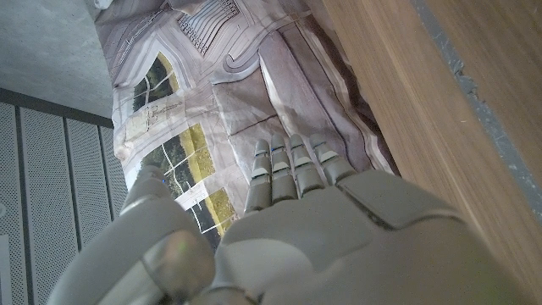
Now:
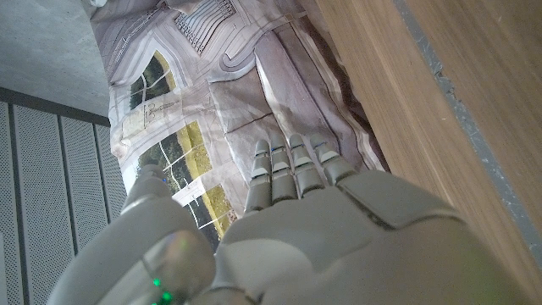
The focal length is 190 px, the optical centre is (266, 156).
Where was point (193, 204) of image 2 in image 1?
[196, 208]
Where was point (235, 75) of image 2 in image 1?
[239, 76]
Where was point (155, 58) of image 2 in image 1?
[158, 59]
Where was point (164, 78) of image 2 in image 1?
[168, 80]
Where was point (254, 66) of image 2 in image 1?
[258, 67]
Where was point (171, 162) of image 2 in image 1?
[174, 165]
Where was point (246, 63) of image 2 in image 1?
[250, 64]
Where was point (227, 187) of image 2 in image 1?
[230, 191]
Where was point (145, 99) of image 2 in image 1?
[148, 101]
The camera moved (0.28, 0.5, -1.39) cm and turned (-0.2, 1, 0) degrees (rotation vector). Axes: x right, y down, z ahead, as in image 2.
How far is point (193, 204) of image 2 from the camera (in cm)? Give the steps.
In image 1: (196, 208)
Lens distortion: small
With the camera's turn undone = (196, 208) rotated by (0.2, -1, 0) degrees = (192, 208)
Disparity in y = 208 - 204 = 4 px, too small to triangulate
Depth by eye ~ 52.9 cm
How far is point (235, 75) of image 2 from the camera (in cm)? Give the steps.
In image 1: (239, 76)
Lens distortion: small, but non-square pixels can throw off triangulation
Depth by eye ~ 59.8 cm
